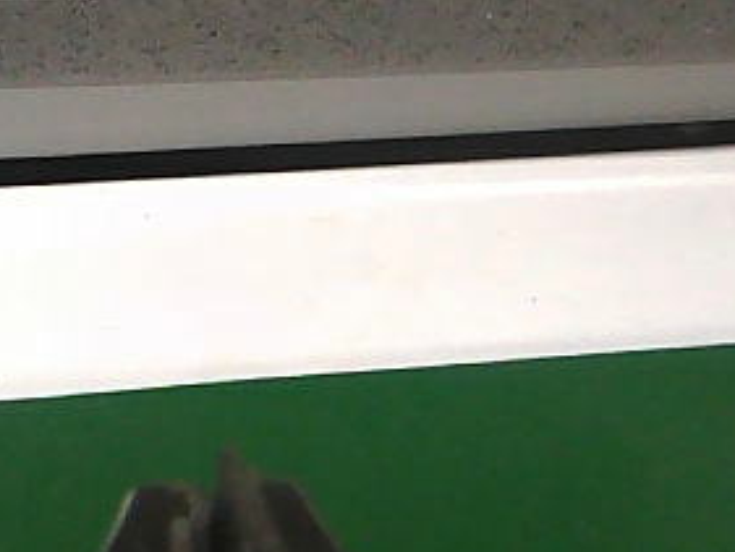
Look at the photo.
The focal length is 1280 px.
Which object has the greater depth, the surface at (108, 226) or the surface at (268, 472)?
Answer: The surface at (108, 226)
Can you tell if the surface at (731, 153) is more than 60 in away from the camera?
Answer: No
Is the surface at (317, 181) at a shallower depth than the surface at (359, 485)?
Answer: No
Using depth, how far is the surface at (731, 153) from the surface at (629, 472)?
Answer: Approximately 10.4 in
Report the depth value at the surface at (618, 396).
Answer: Approximately 15.5 in
